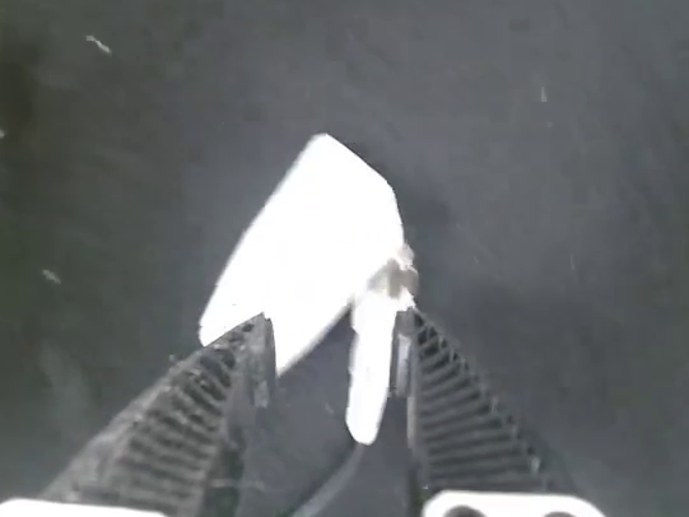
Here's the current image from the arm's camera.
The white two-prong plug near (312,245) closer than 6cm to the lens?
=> No
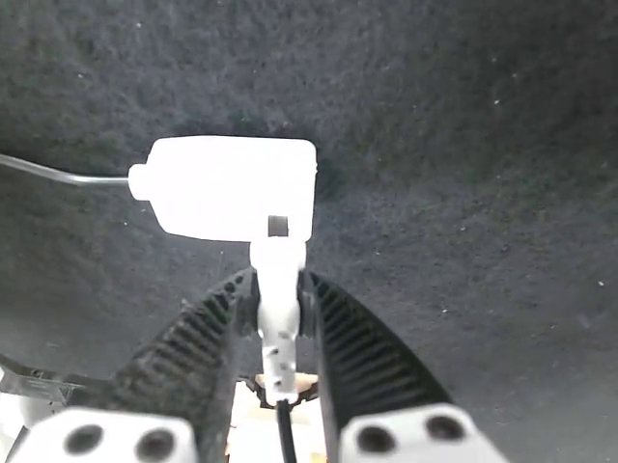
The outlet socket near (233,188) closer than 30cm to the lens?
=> Yes
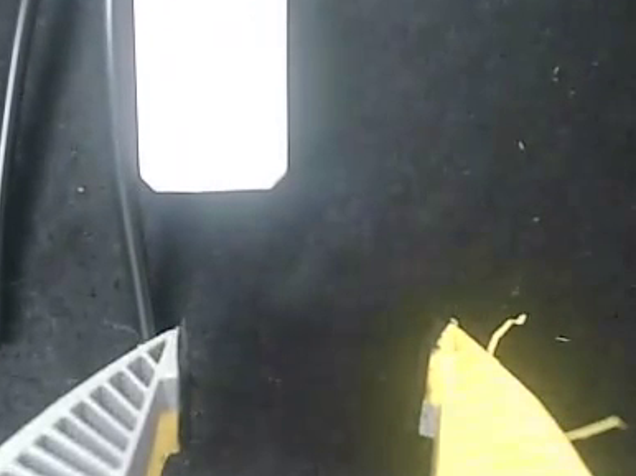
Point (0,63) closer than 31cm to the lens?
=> Yes
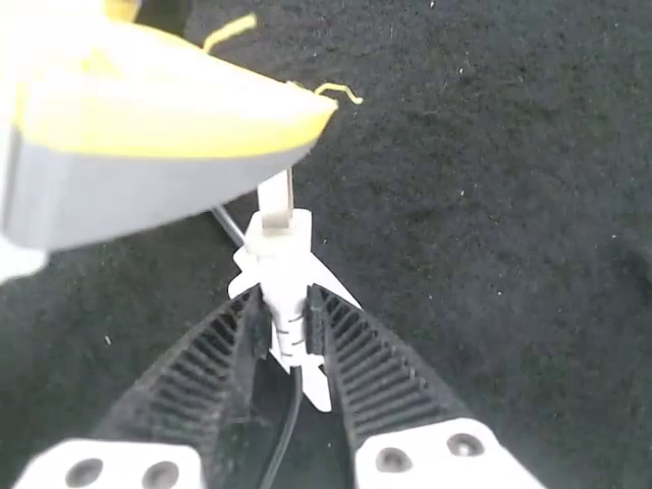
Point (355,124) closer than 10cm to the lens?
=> No
